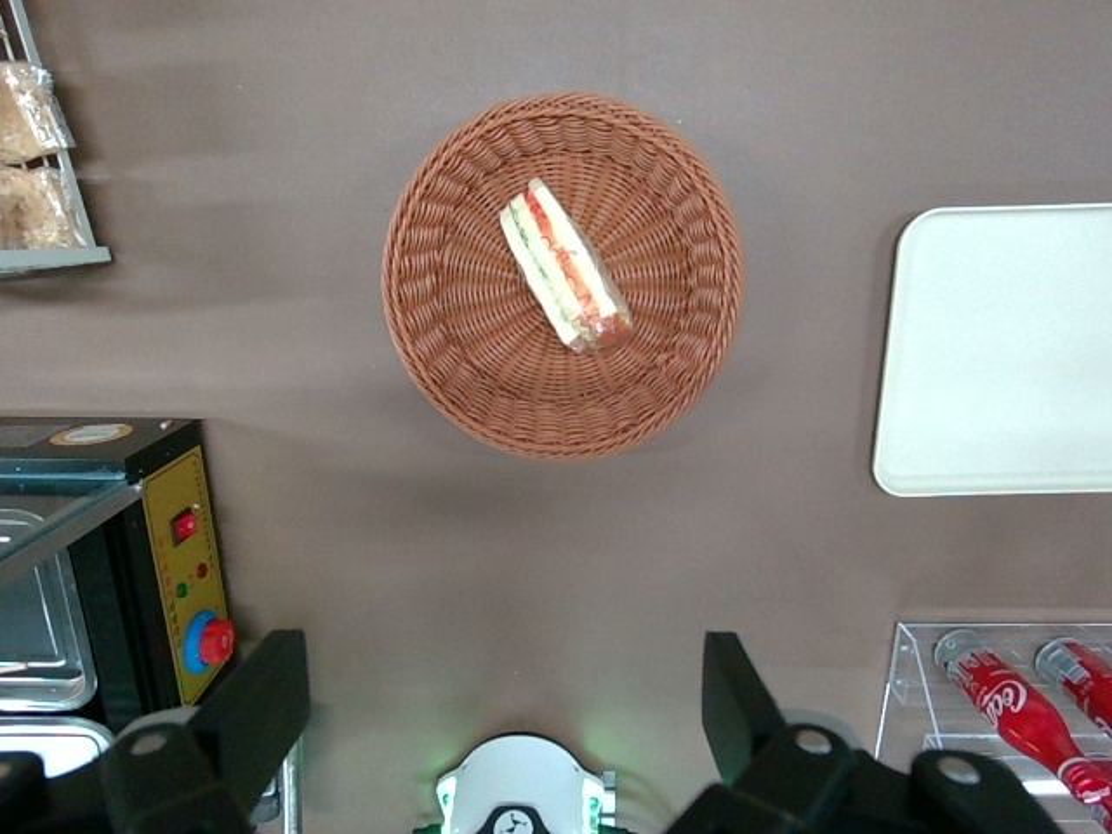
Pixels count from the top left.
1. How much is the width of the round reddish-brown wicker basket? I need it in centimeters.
28.9 cm
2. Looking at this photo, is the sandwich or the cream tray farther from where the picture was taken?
the cream tray
